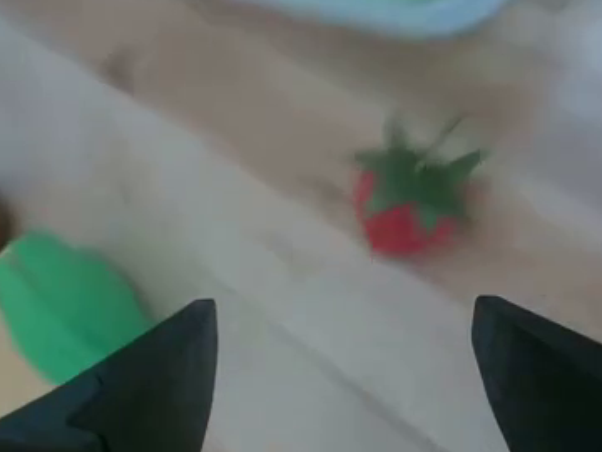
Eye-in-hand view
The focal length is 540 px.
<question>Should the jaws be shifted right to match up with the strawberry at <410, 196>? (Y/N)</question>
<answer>Y</answer>
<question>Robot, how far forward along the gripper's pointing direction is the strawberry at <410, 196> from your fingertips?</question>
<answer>49 mm</answer>
